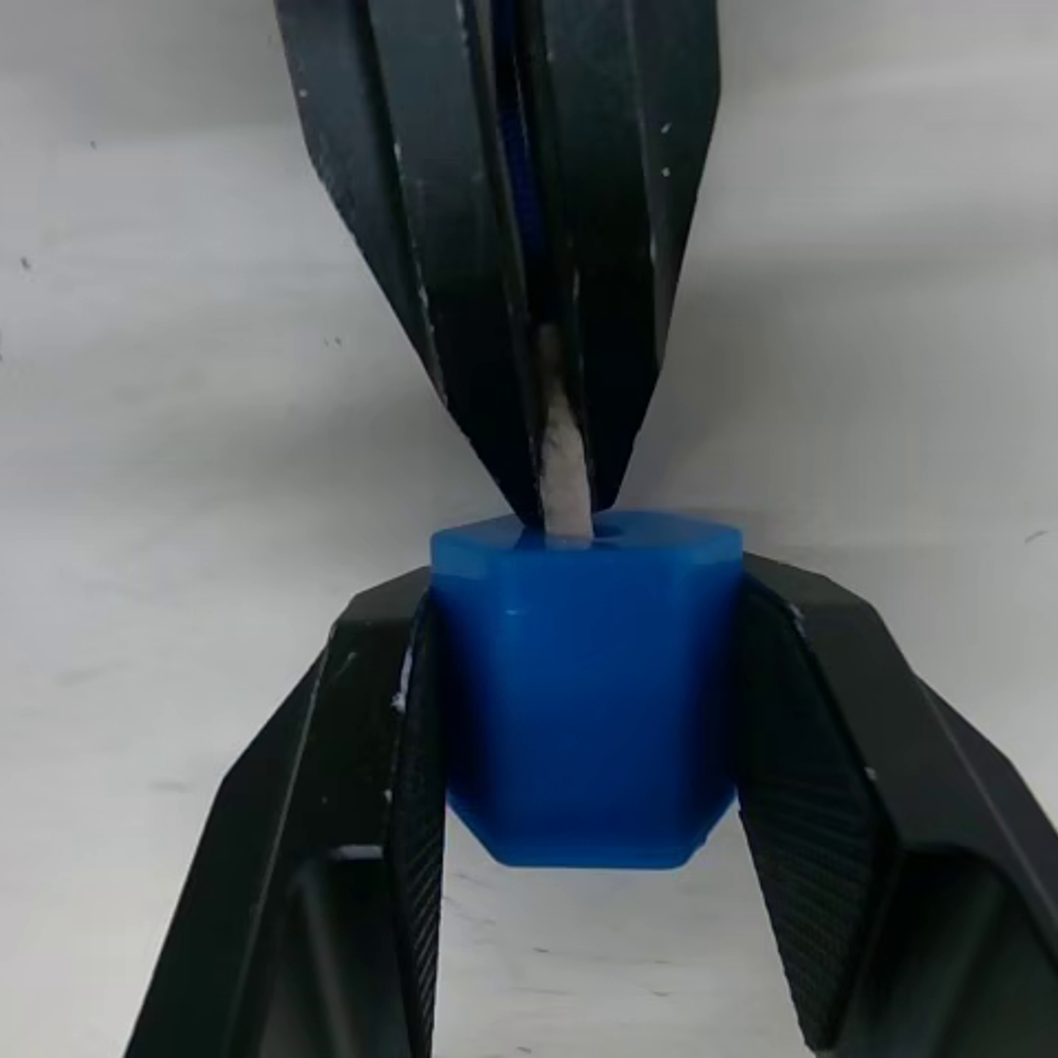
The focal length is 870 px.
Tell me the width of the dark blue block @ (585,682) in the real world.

approx. 2.6 cm

